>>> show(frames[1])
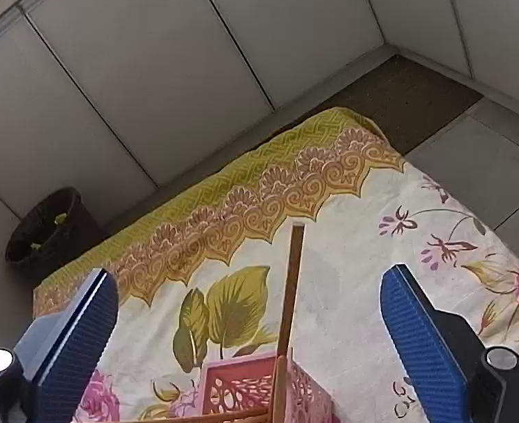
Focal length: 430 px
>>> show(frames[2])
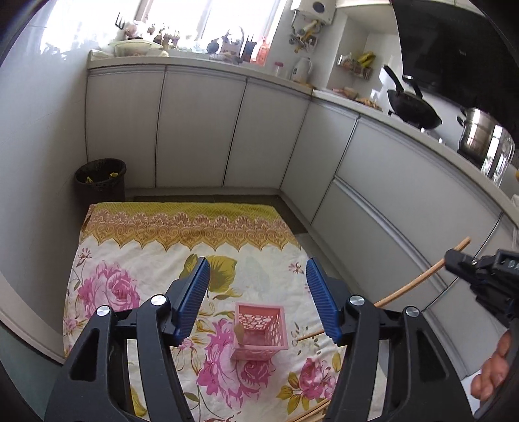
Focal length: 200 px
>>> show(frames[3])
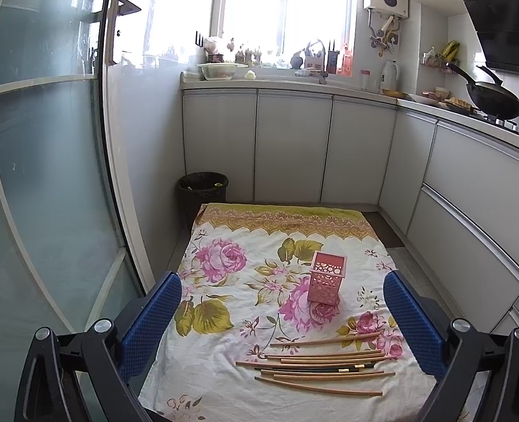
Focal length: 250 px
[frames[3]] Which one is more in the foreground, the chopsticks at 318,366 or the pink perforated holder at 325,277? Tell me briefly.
The chopsticks is closest.

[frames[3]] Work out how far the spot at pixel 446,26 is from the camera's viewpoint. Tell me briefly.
Close to 41.4 inches.

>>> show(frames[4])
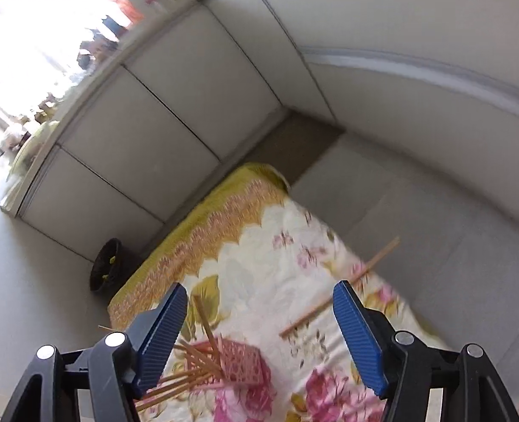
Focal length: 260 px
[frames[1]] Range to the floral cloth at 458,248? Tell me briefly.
About 15.5 inches from the camera.

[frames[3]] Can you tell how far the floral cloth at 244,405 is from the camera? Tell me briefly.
13.1 inches or so.

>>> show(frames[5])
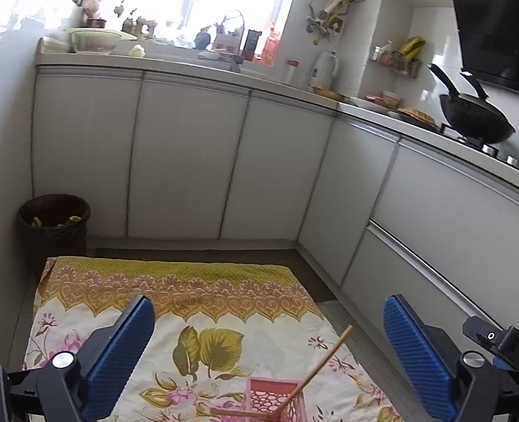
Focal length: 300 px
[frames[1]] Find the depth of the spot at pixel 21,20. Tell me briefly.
About 33.0 inches from the camera.

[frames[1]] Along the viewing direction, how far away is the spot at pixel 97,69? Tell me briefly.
Approximately 38.3 inches.

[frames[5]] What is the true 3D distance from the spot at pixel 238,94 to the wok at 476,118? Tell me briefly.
Estimated: 33.9 inches.

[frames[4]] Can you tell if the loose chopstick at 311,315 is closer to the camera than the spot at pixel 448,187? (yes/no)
Yes.

